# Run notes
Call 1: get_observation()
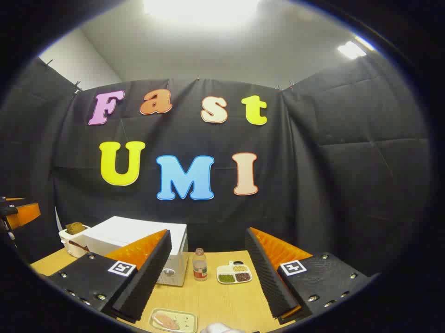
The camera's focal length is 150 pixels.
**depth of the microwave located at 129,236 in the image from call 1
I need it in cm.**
42.3

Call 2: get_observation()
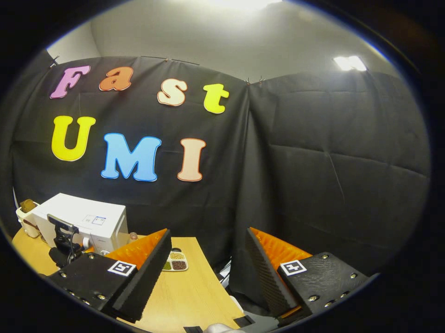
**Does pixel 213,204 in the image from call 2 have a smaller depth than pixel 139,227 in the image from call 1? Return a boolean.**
false

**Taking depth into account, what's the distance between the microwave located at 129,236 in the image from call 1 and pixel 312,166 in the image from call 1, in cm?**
98.0

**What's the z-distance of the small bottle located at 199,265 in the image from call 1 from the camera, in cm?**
46.6

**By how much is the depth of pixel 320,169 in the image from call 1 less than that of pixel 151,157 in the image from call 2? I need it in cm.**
13.0

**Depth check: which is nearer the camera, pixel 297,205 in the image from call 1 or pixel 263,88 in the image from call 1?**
pixel 297,205 in the image from call 1

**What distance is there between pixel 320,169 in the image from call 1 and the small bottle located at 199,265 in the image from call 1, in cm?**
78.4

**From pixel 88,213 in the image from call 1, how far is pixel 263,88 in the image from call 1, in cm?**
176.8

